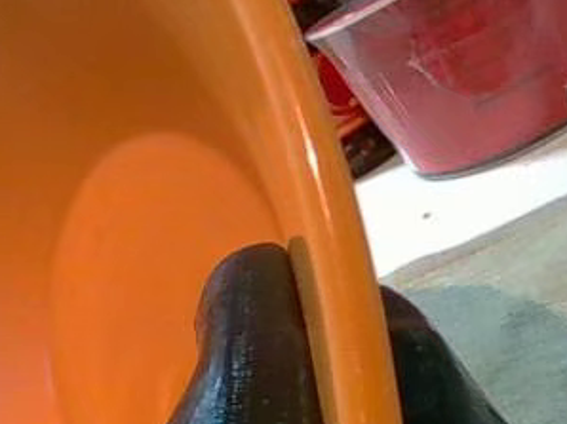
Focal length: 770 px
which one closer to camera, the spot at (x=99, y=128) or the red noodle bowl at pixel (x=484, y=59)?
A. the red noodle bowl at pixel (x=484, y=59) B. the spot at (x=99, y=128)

B. the spot at (x=99, y=128)

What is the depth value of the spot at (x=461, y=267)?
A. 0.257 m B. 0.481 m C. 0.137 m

A. 0.257 m

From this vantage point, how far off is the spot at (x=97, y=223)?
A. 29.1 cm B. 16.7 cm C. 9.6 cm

B. 16.7 cm

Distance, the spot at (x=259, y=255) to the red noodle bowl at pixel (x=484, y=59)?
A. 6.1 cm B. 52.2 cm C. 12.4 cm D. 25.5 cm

D. 25.5 cm

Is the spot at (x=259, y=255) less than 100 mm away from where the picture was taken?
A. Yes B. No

A. Yes

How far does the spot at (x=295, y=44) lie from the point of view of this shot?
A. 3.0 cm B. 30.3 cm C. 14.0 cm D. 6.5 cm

D. 6.5 cm

